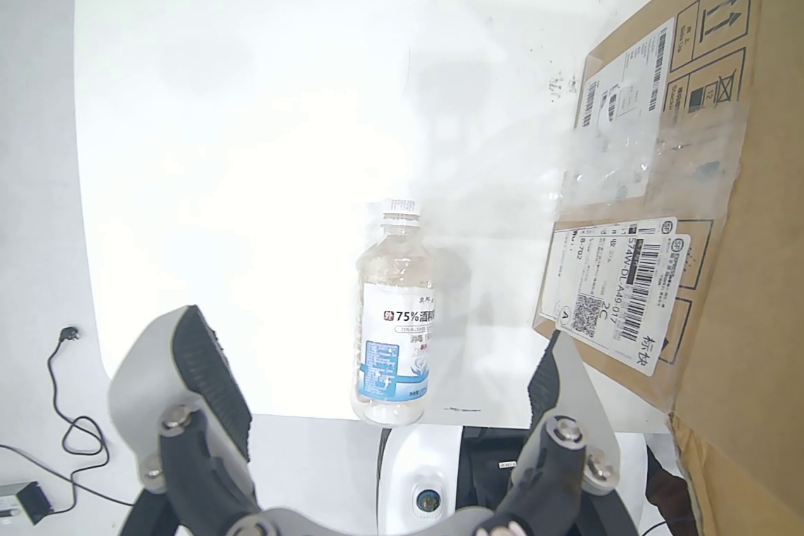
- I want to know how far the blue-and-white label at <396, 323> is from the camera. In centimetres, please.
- 24.7 cm
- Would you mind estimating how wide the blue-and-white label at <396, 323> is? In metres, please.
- 0.050 m
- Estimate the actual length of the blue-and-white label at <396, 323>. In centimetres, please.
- 8.8 cm
